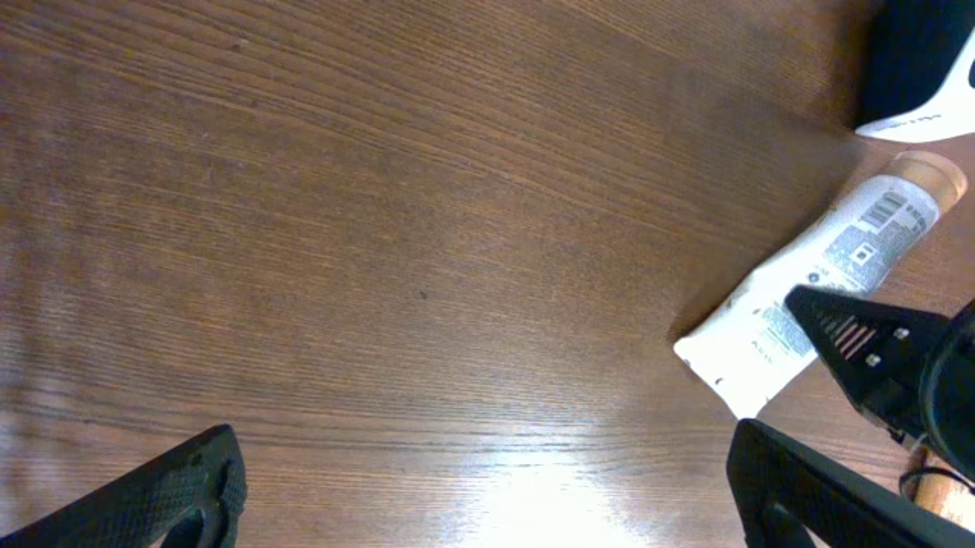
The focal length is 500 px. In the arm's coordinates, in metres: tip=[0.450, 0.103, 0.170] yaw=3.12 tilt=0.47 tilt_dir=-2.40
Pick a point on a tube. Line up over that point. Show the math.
Tube: at (747, 350)
Going straight down, the gripper lands at: (372, 293)
Offset right in the image ≈ 0.249 m
Offset up in the image ≈ -0.051 m
Image right, in the arm's axes = (cos(yaw), sin(yaw)) = (cos(3.12), sin(3.12)) = (-1.000, 0.022)
Image up, in the arm's axes = (-sin(yaw), cos(yaw)) = (-0.022, -1.000)
Move = offset right · image right + offset up · image up = 0.249 · (-1.000, 0.022) + (-0.051) · (-0.022, -1.000) = (-0.248, 0.056) m
Goal = tip + move = (0.450, 0.103) + (-0.248, 0.056) = (0.202, 0.159) m
Length of the move = √((-0.248)² + 0.056²) = 0.254 m
Lined up already (within 0.02 m)? 0.254 ≥ 0.02, so no
